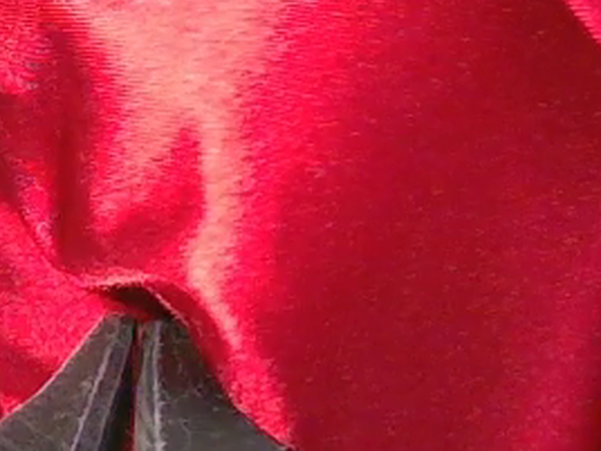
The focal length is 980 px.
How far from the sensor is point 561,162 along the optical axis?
10.9 cm

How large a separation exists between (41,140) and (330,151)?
50 millimetres

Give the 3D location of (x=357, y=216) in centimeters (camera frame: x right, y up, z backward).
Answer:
(0.6, 0.1, -11.2)

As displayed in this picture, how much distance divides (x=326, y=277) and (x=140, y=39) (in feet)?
0.132

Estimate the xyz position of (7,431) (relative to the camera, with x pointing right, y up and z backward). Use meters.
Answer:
(-0.029, -0.021, -0.094)

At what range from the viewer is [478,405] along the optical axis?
0.116 metres

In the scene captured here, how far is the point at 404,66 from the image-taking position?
0.108 m

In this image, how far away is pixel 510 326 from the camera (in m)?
0.113

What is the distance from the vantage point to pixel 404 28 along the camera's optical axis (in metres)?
0.107

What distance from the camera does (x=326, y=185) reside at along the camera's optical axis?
0.112 metres

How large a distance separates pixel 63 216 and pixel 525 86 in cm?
6.6

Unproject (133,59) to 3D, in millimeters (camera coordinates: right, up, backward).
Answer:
(-22, 22, -126)

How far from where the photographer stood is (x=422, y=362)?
115 millimetres

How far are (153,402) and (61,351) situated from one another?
0.048 metres

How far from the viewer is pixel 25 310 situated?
14.9cm

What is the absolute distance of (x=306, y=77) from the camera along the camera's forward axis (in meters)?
0.111
